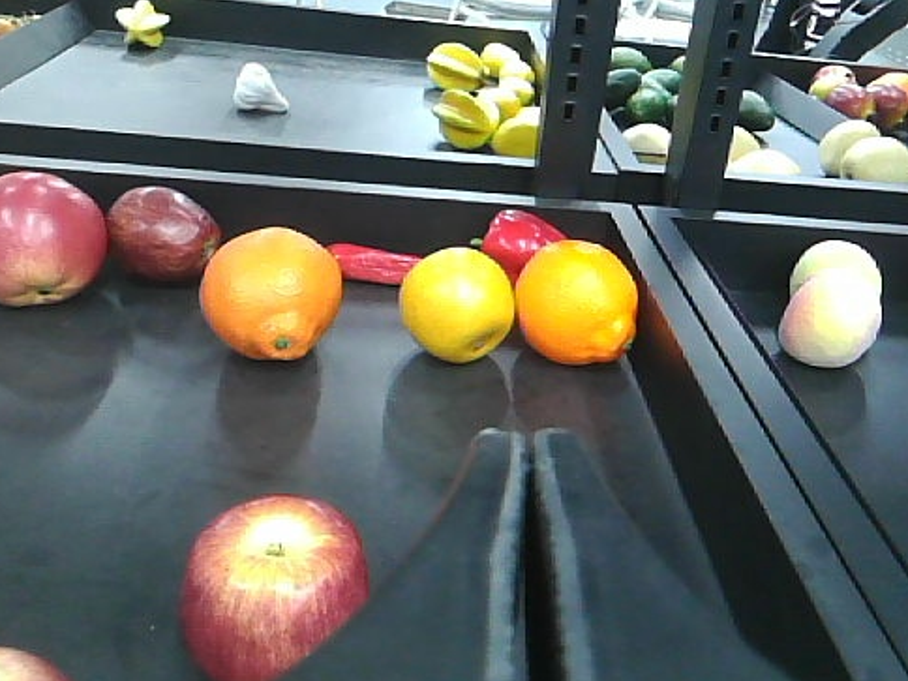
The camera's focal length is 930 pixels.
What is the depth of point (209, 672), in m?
0.386
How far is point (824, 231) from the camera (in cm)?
85.9
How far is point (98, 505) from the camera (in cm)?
50.8
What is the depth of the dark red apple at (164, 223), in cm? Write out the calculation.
Physical size ≈ 7.5 cm
Endpoints: (164, 186), (164, 280)
Apparent size = 280 − 186 = 94 px
Depth = focal length × physical size ÷ apparent size = 930 × 7.5 ÷ 94 = 74.2 cm
